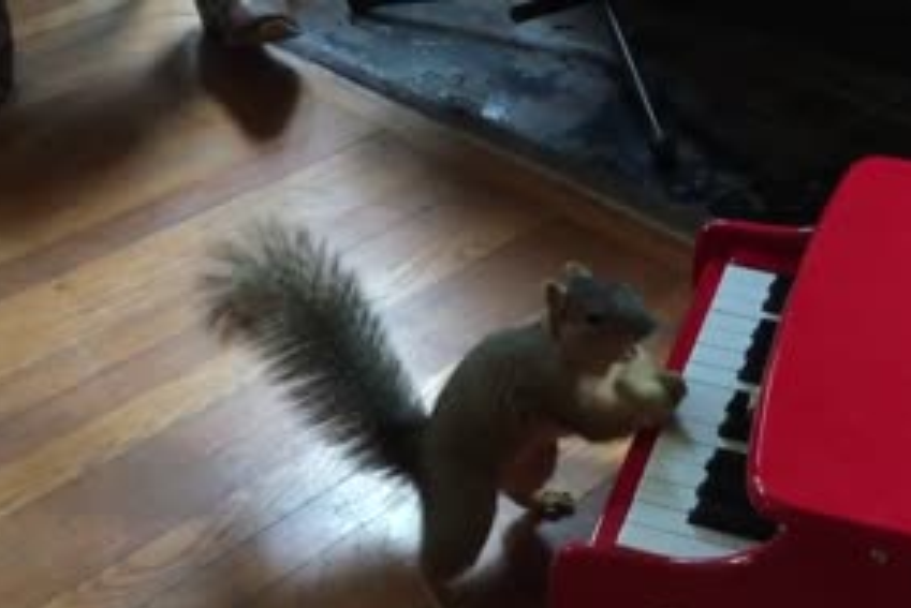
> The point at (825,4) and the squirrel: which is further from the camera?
point at (825,4)
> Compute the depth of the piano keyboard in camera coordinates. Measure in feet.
6.0
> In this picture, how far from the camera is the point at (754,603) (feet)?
5.6
